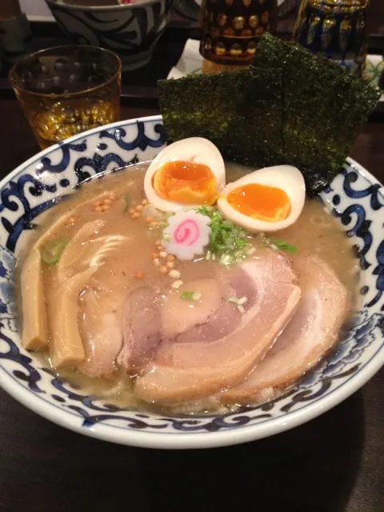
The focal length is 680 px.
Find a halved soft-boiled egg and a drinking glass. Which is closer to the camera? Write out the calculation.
Halved soft-boiled egg: at (265, 198), depth ~ 43.4 cm
Drinking glass: at (67, 90), depth ~ 50.9 cm
Compare the depths: 43.4 < 50.9
Closer: halved soft-boiled egg
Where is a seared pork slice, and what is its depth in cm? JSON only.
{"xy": [230, 348], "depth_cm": 34.8}
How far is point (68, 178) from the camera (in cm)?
45.3
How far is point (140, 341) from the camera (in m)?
0.356
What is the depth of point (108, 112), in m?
0.498
